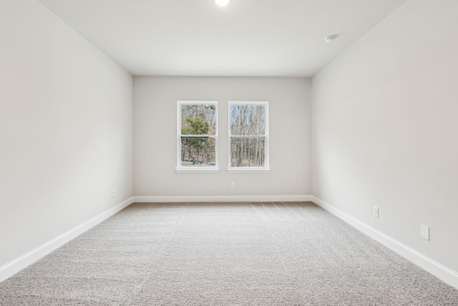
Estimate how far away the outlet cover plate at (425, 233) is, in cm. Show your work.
Endpoints: (424, 225), (424, 239)
Actual size ~ 13.0 cm
Apparent size = 239 - 225 = 14 px
Focal length ~ 230 px
Depth = focal length * actual size / apparent size = 230 * 13.0 / 14 = 213.6 cm
